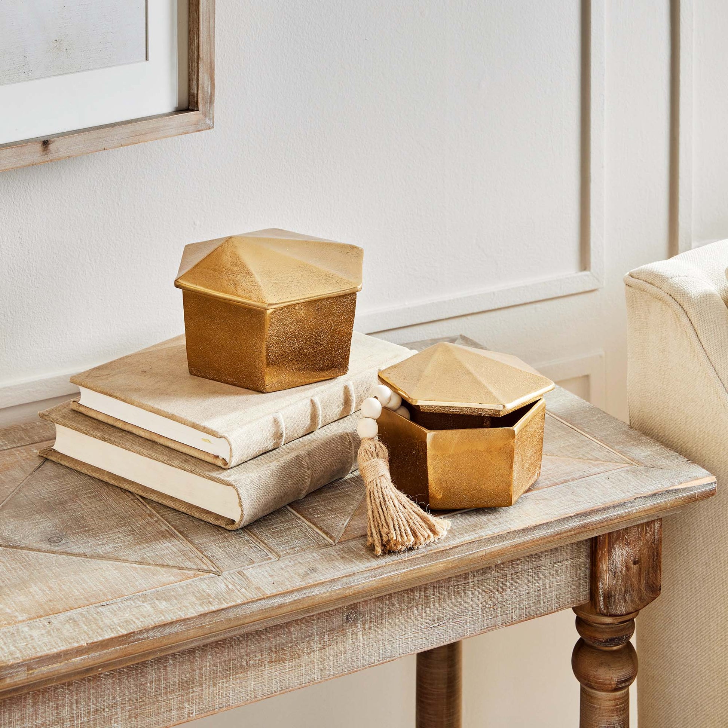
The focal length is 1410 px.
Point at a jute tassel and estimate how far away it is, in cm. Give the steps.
Location: (391, 506)
Opposite edges: (363, 437), (413, 547)
Apparent size = √((413 − 363)² + (547 − 437)²) = 121 px
Real size ≈ 7.9 cm
Depth = focal length × real size ÷ apparent size = 1410 × 7.9 ÷ 121 = 92.1 cm
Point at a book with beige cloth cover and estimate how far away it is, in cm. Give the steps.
Location: (219, 404)
Opposite edges: (70, 404), (411, 352)
Apparent size = √((411 − 70)² + (404 − 352)²) = 345 px
Real size ≈ 24.6 cm
Depth = focal length × real size ÷ apparent size = 1410 × 24.6 ÷ 345 = 100.5 cm
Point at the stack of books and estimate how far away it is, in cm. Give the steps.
Location: (215, 431)
Opposite edges: (43, 451), (354, 428)
Apparent size = √((354 − 43)² + (451 − 428)²) = 312 px
Real size ≈ 22.2 cm
Depth = focal length × real size ÷ apparent size = 1410 × 22.2 ÷ 312 = 100.3 cm
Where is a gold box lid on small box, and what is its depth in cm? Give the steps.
Location: (271, 268)
Opposite edges: (179, 268), (361, 268)
Apparent size = 361 − 179 = 182 px
Real size ≈ 13.1 cm
Depth = focal length × real size ÷ apparent size = 1410 × 13.1 ÷ 182 = 101.5 cm
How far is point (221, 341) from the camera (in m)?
1.01
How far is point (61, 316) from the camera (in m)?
1.16
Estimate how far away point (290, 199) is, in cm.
122.6
